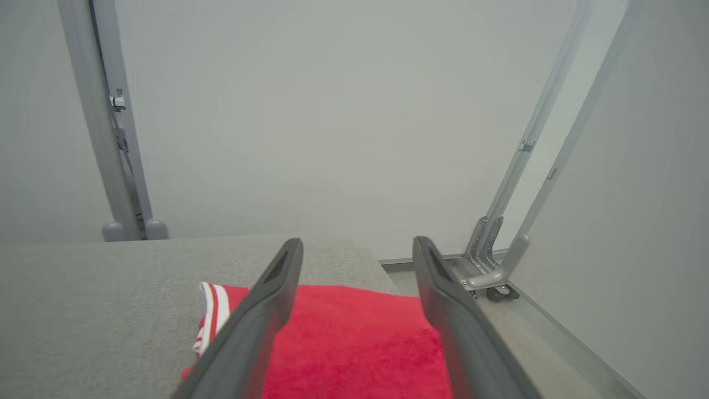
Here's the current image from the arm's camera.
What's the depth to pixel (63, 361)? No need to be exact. About 19cm
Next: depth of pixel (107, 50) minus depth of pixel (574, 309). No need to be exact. About -16cm
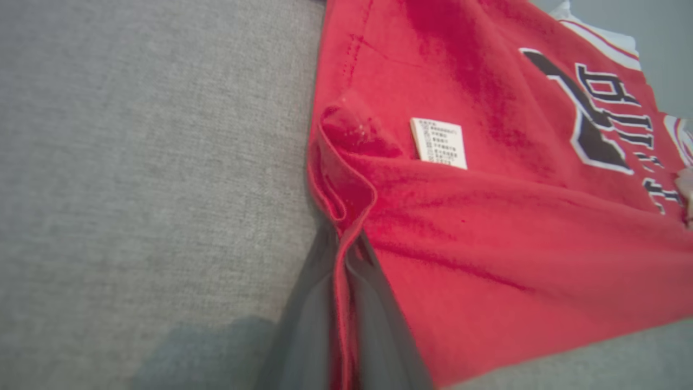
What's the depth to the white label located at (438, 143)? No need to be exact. About 11cm
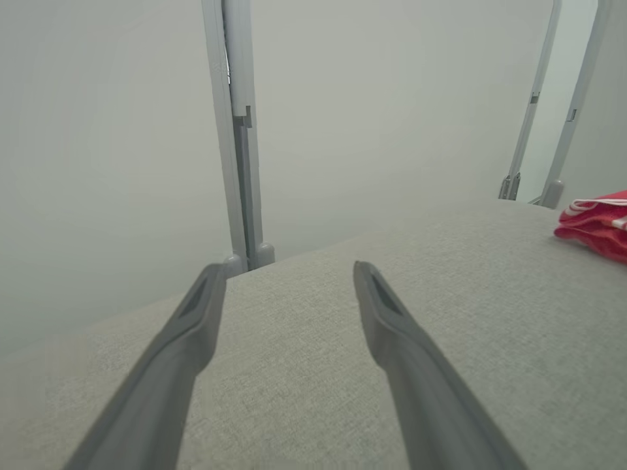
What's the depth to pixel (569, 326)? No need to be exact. About 25cm
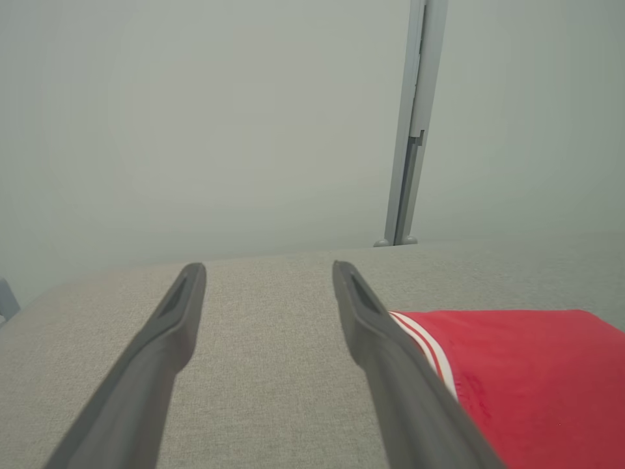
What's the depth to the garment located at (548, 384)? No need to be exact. About 24cm
